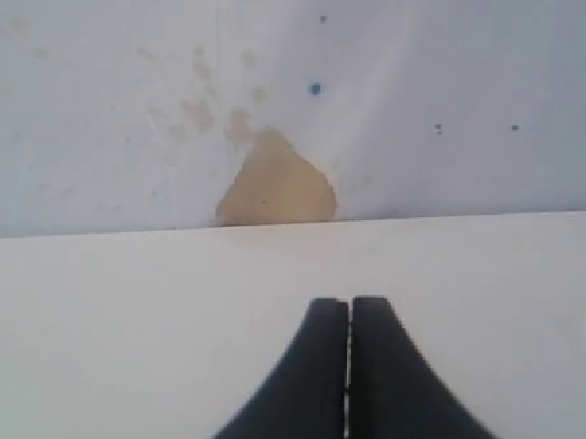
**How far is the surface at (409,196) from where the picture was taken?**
It's about 0.655 m away.

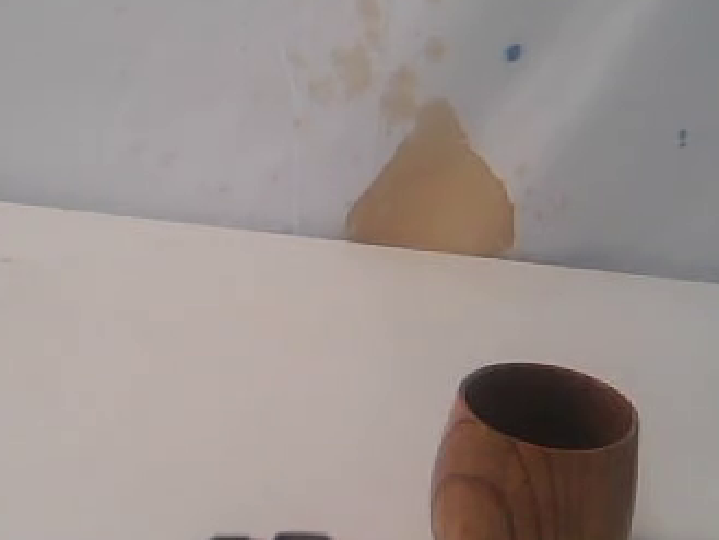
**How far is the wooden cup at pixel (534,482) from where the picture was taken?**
It's about 0.312 m away.

